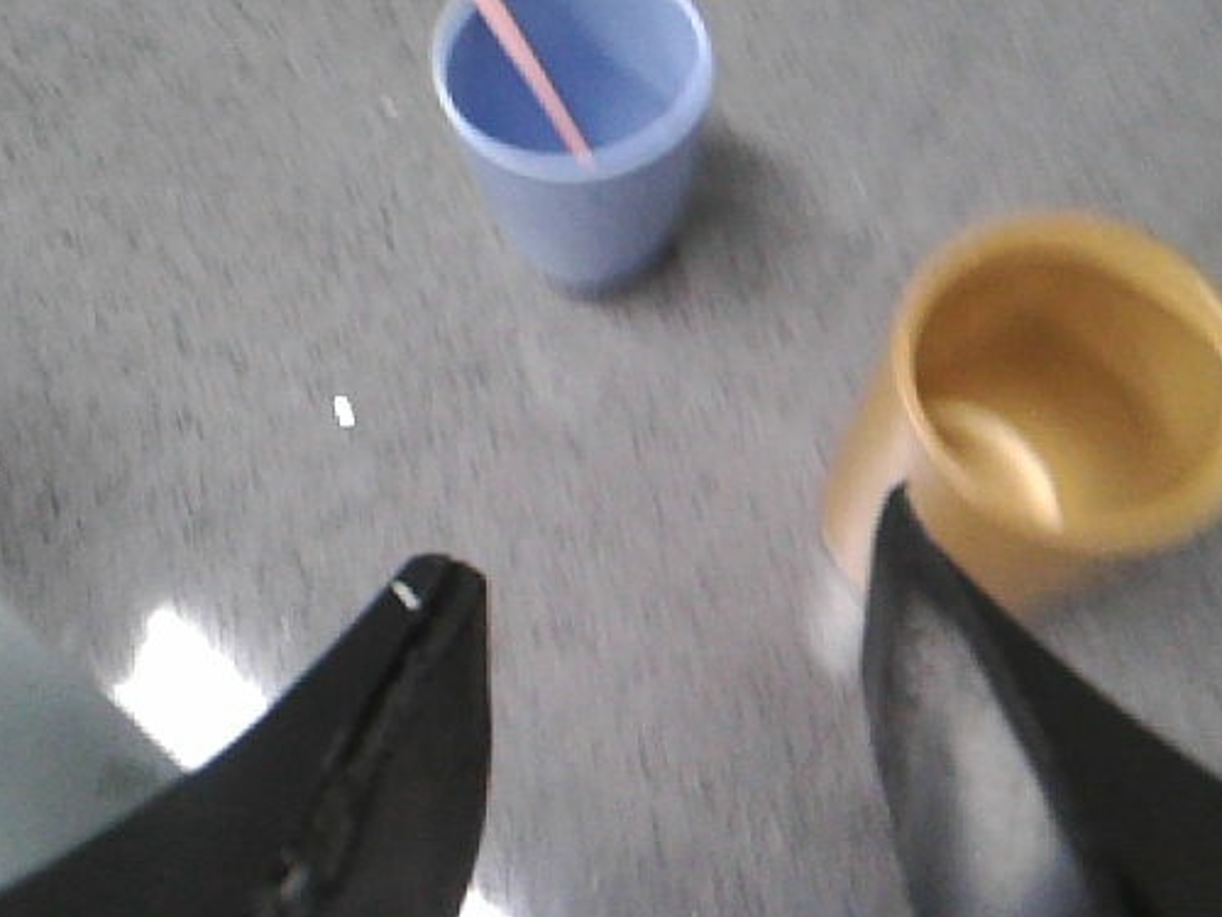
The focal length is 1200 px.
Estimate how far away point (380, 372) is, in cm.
41.6
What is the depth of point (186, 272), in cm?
43.3
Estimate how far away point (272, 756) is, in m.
0.079
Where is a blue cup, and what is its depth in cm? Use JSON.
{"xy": [617, 33], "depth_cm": 37.8}
